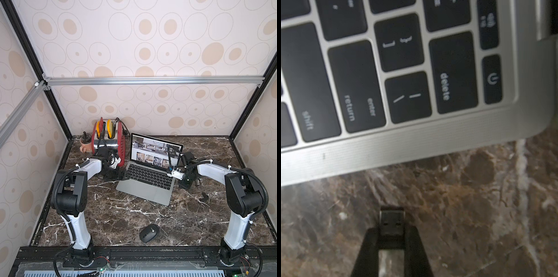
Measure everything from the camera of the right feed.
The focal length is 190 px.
depth reading for the wireless mouse receiver @ [392, 219] (millimetres) = 96
the spot at [484, 127] or the spot at [502, 276] in front = spot at [484, 127]
dist the spot at [322, 149] to the spot at [281, 67] (millimetres) = 33
depth reading for the spot at [281, 67] (millimetres) = 64
depth of the spot at [552, 32] (millimetres) = 76
